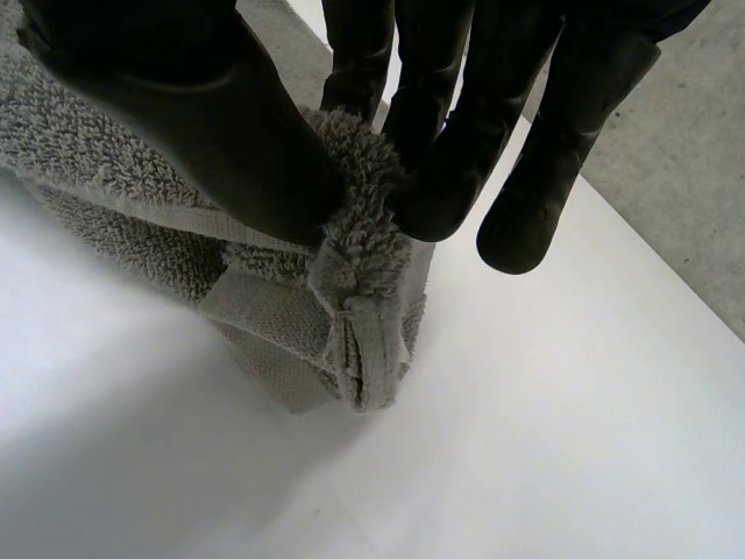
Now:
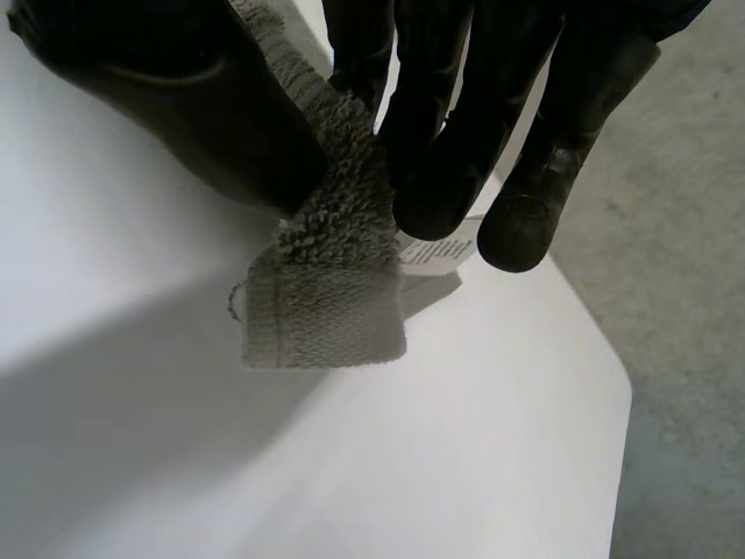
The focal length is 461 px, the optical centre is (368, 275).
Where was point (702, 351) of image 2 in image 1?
out of view
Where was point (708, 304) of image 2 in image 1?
out of view
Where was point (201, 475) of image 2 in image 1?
out of view
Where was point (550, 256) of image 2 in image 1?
[690, 289]
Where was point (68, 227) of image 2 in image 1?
[135, 344]
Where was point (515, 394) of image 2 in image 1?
[709, 488]
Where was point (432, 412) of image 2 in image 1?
[619, 538]
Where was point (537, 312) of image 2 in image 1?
[699, 365]
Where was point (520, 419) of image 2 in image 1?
[729, 528]
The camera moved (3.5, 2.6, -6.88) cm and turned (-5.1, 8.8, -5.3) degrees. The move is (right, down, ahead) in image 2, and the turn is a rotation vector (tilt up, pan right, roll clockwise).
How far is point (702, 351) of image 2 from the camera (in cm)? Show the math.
Match in image 1: out of view, so can't triangulate
Depth by eye: about 61.5 cm
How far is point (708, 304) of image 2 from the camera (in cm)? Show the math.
Match in image 1: out of view, so can't triangulate
Depth by eye: about 59.3 cm
